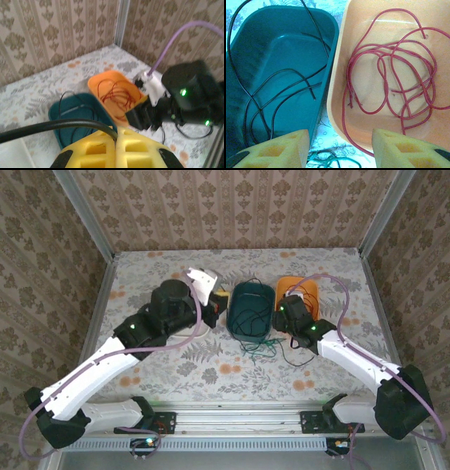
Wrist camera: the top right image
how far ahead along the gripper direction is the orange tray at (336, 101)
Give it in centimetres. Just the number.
8.8

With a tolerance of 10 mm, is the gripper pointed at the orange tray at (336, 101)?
No.

